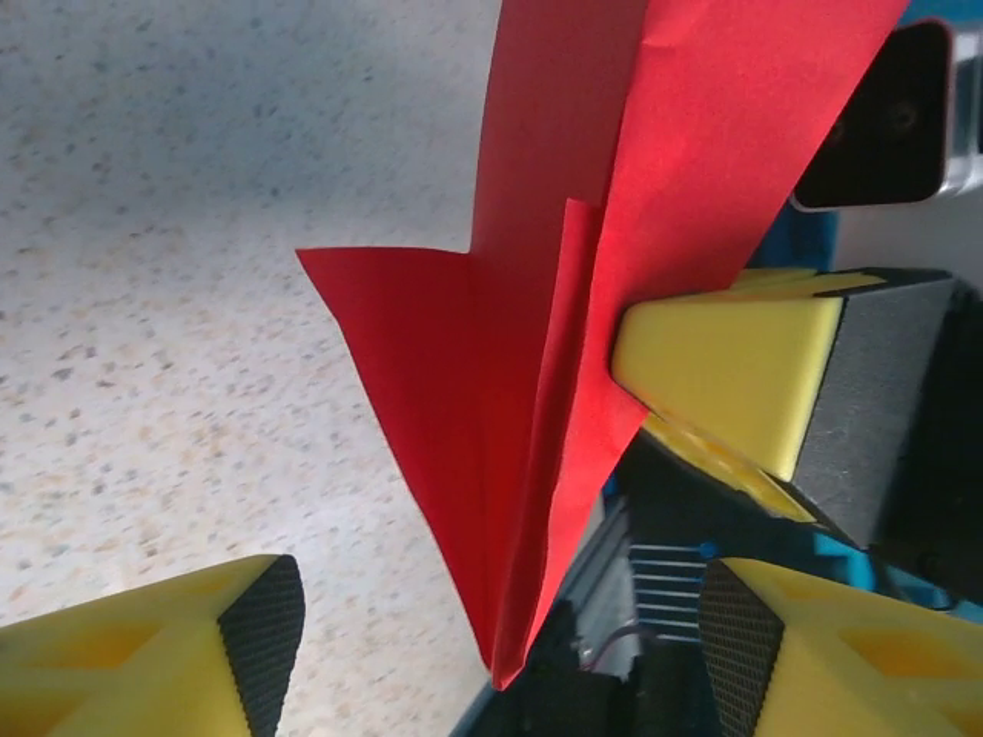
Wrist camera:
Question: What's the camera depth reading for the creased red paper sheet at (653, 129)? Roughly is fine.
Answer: 11 cm

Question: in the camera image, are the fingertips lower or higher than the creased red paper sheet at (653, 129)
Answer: lower

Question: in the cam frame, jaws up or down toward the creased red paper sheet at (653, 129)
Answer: up

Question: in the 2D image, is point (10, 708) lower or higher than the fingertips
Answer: lower

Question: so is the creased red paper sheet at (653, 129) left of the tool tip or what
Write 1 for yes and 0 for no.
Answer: 0

